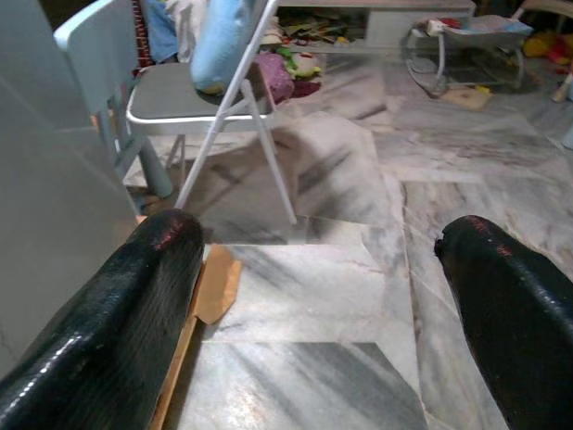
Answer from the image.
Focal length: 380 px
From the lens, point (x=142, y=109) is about 95cm away.
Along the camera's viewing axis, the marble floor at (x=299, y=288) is 103cm out.
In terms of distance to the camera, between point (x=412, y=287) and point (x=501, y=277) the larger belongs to point (x=412, y=287).
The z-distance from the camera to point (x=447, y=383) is 85cm.
